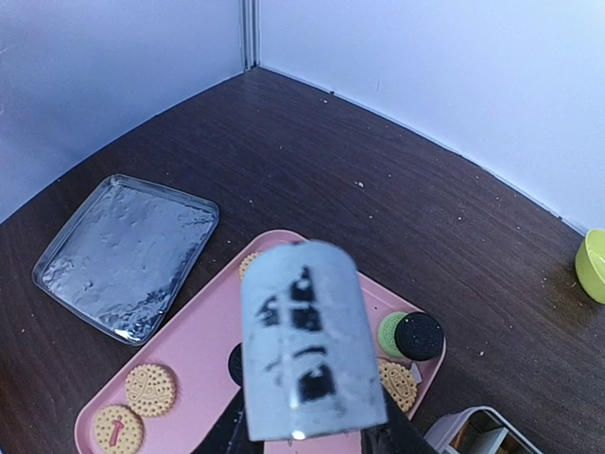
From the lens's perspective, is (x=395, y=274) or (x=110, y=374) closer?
(x=110, y=374)

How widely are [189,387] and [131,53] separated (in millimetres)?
512

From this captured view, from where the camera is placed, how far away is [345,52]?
51.9 cm

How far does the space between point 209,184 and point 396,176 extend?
0.250 meters

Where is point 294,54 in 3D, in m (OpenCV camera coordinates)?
(-0.026, -0.346, 0.591)

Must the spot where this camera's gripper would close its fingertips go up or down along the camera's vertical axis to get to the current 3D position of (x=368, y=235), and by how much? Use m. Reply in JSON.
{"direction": "up", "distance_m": 0.043}

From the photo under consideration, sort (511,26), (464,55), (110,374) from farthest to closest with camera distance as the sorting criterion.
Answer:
(464,55)
(511,26)
(110,374)

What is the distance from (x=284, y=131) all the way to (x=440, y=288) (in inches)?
12.39

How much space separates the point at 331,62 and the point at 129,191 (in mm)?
421

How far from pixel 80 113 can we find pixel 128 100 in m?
0.093

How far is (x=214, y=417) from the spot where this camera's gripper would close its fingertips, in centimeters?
18.6

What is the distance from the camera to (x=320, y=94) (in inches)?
22.15

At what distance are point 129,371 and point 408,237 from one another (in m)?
0.324

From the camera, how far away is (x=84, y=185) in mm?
382

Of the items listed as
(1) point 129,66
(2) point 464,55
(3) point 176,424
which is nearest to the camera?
(3) point 176,424

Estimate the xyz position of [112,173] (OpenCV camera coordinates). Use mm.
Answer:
(-280, -74, 399)

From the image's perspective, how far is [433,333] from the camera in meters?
0.263

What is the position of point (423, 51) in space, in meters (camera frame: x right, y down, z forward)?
(0.183, -0.271, 0.430)

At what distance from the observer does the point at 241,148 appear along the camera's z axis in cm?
44.3

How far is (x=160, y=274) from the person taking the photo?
307mm

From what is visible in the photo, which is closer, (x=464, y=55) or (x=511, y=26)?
(x=511, y=26)

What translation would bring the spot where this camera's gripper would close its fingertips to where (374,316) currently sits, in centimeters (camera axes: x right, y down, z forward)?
(6.3, 3.3, 20.2)

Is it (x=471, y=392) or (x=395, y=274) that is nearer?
(x=471, y=392)

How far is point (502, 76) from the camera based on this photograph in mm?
371

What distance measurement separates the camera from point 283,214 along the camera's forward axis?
370 millimetres

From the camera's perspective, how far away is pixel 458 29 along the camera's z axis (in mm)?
373

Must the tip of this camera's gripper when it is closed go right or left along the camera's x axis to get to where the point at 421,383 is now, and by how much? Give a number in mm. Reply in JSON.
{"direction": "right", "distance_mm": 100}
